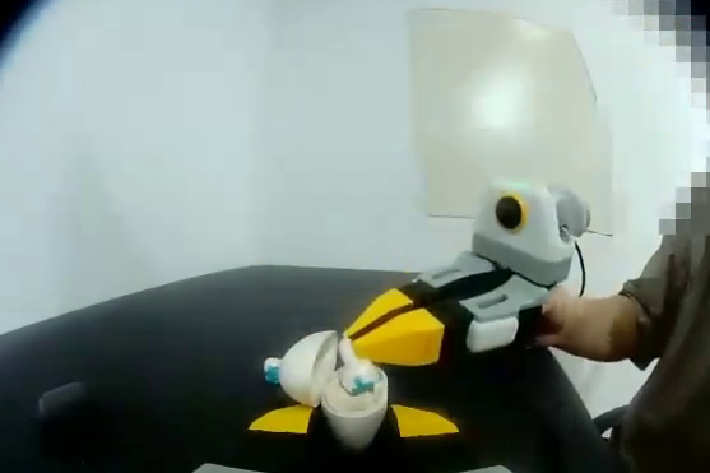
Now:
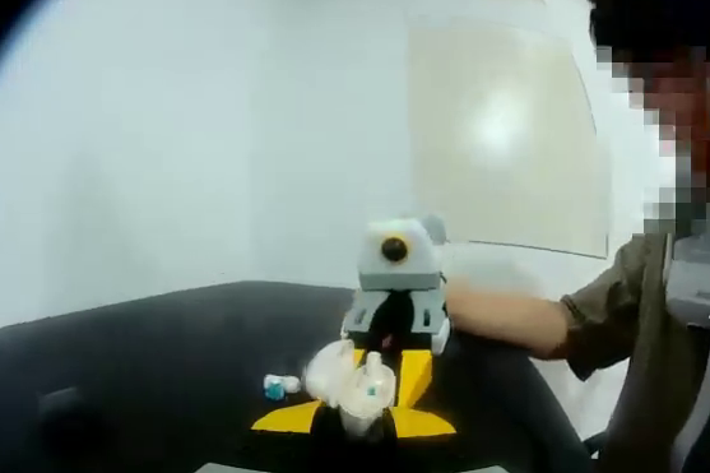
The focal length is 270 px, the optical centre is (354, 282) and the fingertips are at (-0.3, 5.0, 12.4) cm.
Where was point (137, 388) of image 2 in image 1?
[135, 383]
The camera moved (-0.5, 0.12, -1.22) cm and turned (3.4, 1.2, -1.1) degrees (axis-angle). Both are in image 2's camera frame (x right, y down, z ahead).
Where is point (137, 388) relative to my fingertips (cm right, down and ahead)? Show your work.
Match in image 1: (135, 383)
Lens distortion: too large to triangulate
Depth ~ 15.1 cm
Right of the camera ~ -17.5 cm
Down from the camera ~ 8.5 cm
From the fingertips = (right, down, depth) - fingertips = (-17.5, 8.5, 15.1) - (-0.3, 5.0, 12.4) = (-17.2, 3.5, 2.7) cm
Would the fingertips close on that exact spot? no
